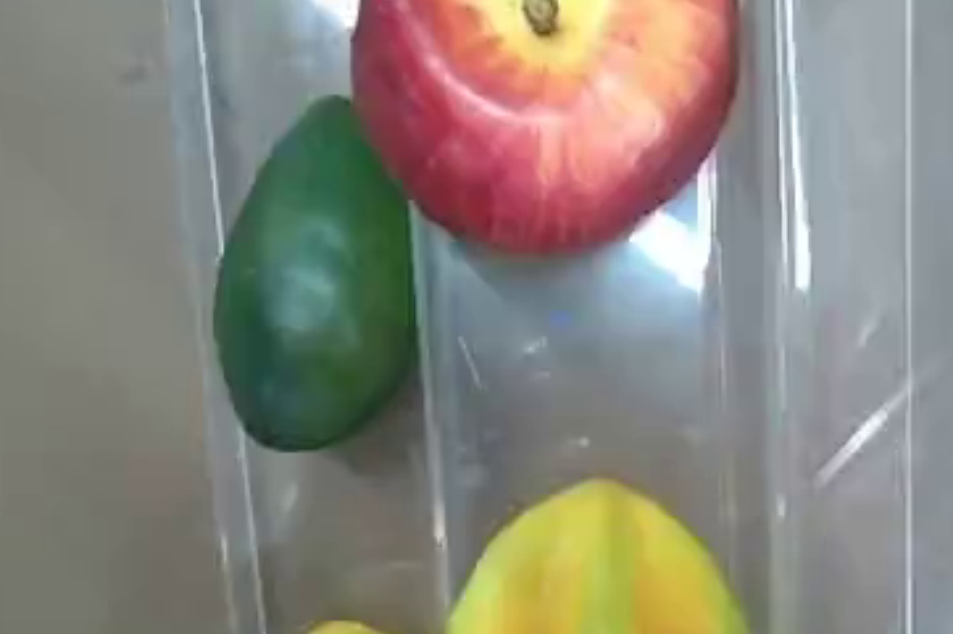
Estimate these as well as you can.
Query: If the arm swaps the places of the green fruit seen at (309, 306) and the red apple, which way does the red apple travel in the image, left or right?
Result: left
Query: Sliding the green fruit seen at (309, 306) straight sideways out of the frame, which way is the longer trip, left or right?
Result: right
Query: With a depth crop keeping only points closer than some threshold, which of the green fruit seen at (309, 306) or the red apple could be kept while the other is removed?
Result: the red apple
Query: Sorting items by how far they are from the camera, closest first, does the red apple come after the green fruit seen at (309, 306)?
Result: no
